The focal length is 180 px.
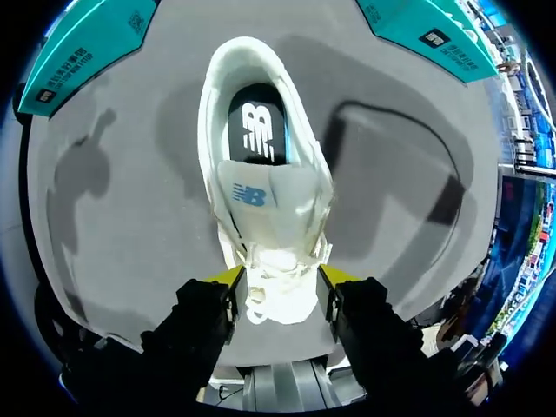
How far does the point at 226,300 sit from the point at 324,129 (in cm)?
20.7

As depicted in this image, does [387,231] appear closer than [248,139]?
No

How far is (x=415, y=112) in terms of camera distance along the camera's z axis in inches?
8.77

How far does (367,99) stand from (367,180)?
0.116 metres

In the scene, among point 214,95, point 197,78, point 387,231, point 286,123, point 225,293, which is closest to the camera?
point 225,293

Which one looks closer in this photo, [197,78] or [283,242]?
[283,242]

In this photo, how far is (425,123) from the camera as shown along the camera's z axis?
0.228m

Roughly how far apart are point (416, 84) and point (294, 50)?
228 millimetres

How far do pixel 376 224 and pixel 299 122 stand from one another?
0.192 m

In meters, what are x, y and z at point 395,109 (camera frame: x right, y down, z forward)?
(0.174, -0.138, 0.218)

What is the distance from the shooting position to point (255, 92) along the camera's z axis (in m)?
0.154

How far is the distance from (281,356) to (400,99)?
0.502m

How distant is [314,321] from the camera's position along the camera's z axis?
0.253m

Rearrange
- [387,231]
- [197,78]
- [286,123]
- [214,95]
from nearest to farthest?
[214,95] < [286,123] < [197,78] < [387,231]

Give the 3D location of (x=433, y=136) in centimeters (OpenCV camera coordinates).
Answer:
(27.1, -11.4, 23.3)

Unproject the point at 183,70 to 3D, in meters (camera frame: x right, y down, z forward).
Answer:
(-0.132, -0.174, 0.176)

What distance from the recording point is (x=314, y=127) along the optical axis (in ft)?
0.687

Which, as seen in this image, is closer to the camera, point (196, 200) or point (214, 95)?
point (214, 95)

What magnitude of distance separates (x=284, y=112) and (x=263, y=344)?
1.140ft

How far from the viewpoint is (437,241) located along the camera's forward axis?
10.52 inches

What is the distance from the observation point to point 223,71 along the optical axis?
0.100 m

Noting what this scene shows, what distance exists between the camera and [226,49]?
0.268ft

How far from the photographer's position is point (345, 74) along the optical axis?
0.664 ft
